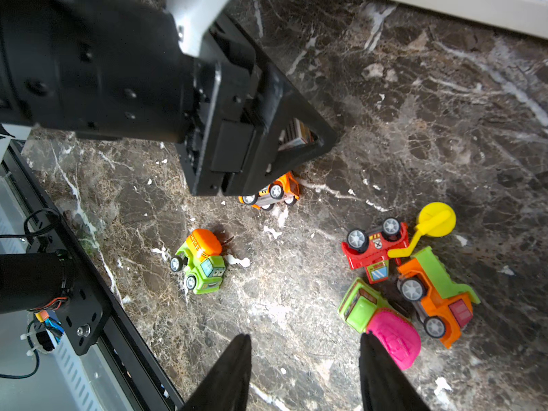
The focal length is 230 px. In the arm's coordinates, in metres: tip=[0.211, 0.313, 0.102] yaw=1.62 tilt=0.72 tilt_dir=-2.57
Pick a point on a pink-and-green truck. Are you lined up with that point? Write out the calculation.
Pink-and-green truck: pixel (378, 320)
Going straight down, the gripper lands at: (344, 303)
Offset right in the picture ≈ 0.024 m
Offset up in the picture ≈ -0.004 m
Picture right, in the arm's axes = (cos(yaw), sin(yaw)) = (cos(1.62), sin(1.62)) = (-0.049, 0.999)
Picture up, in the arm's axes = (-sin(yaw), cos(yaw)) = (-0.999, -0.049)
Move = offset right × picture right + offset up × picture up = 0.024 × (-0.049, 0.999) + (-0.004) × (-0.999, -0.049) = (0.003, 0.024) m
Goal = tip + move = (0.211, 0.313) + (0.003, 0.024) = (0.214, 0.337) m
Length of the move = √(0.003² + 0.024²) = 0.024 m
Lined up (within 0.02 m)? 0.024 ≥ 0.02, so no
